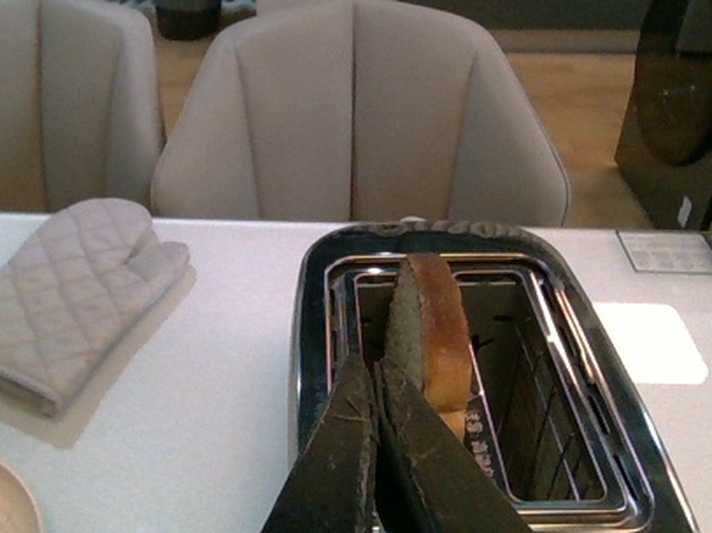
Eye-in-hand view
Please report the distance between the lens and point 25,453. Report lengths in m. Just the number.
0.509

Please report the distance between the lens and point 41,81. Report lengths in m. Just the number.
0.926

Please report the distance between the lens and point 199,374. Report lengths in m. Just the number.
0.583

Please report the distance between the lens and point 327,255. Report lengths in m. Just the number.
0.403

